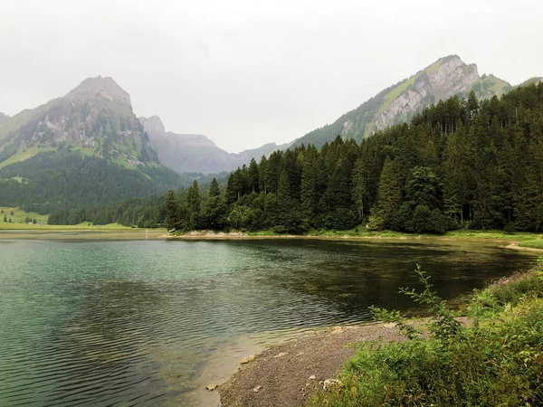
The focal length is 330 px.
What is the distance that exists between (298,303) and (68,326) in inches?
717

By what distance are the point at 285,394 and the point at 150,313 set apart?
1758 cm

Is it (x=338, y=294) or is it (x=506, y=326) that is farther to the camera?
(x=338, y=294)

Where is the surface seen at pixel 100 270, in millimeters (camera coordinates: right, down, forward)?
(-26036, 10290, 50000)

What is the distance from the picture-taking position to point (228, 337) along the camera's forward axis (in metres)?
21.2

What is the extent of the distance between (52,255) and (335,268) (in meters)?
59.8

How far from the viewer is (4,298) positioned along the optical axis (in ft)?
104

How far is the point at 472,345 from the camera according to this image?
31.0 ft

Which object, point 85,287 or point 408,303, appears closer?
point 408,303

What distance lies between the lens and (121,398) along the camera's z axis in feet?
44.2

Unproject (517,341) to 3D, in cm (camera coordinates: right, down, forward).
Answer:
(683, 384, 911)

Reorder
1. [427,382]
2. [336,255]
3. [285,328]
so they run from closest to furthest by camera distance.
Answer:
[427,382]
[285,328]
[336,255]

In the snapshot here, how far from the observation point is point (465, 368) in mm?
8508

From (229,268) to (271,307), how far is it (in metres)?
25.4

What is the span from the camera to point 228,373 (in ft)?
52.0

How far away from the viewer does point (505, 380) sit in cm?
749

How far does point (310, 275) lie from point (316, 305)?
15.9m

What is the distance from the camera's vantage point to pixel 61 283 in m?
39.6

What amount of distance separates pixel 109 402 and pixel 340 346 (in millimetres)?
10785

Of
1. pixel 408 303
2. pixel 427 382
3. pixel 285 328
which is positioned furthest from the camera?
pixel 408 303

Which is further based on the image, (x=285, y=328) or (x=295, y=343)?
(x=285, y=328)

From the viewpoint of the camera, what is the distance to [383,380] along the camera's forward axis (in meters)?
9.70

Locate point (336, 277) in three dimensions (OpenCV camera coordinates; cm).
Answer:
(852, 971, 4312)
